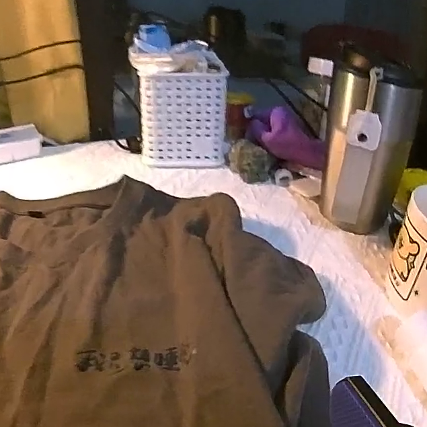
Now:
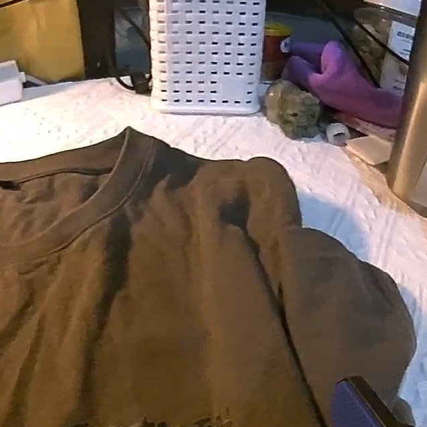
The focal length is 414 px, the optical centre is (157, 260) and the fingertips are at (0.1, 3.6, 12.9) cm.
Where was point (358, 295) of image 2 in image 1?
[276, 267]
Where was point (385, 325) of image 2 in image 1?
[297, 287]
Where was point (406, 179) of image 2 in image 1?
[330, 204]
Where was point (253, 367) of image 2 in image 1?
[204, 311]
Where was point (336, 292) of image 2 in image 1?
[260, 265]
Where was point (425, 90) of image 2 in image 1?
[337, 135]
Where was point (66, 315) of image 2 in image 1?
[82, 290]
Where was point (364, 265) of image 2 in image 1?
[289, 258]
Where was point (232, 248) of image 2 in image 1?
[194, 249]
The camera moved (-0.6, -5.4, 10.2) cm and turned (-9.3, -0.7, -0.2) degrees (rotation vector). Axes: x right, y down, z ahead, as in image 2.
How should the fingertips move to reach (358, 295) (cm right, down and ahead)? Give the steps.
Match in image 1: (276, 267)
Lens distortion: large, but it mostly cancels out here
With the camera's turn undone = (276, 267) rotated by (9.3, 0.7, 0.2) degrees = (283, 200)
Disparity in y = 200 - 295 = -95 px
Pixels from centre = 200 - 260 = -60 px
Depth = (focal length * move down - pixels from centre * move ahead) / disparity = (414 * (-5.4) - (-60) * 10.2) / (-95) = (-2235.6 - (-612)) / (-95) = -1623.6 / (-95) = 17.1 cm
Right of the camera ≈ 9.0 cm
Down from the camera ≈ 1.6 cm
From the fingertips = (right, down, depth) - fingertips = (9.0, 1.6, 17.1) - (0.1, 3.6, 12.9) = (8.9, -2.0, 4.2) cm
If I closed now, would that point be between the fingertips? no
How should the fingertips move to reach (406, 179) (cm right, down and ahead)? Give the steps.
Match in image 1: (330, 204)
Lens distortion: too large to triangulate
Estimated depth ≈ 24.7 cm
Right of the camera ≈ 17.4 cm
Down from the camera ≈ -5.6 cm
From the fingertips = (right, down, depth) - fingertips = (17.4, -5.6, 24.7) - (0.1, 3.6, 12.9) = (17.3, -9.2, 11.8) cm
If I closed now, would that point be between the fingertips? no
